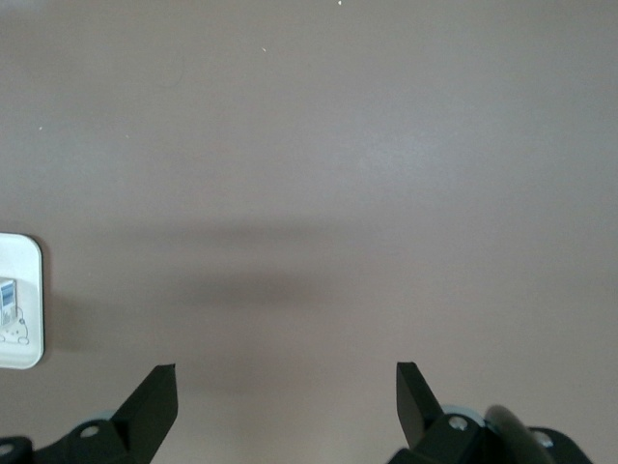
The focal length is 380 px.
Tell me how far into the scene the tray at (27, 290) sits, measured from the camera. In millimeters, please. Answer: 595 mm or so.
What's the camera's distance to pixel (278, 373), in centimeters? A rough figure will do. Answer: The camera is 59 cm from pixel (278, 373).
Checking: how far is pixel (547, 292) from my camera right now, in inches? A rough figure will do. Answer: I'd say 22 in.
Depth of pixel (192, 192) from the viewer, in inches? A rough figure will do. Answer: Pixel (192, 192) sits about 22 in away.
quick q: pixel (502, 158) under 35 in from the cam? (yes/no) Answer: yes
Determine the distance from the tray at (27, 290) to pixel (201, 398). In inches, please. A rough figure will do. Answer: Roughly 13 in in a straight line.
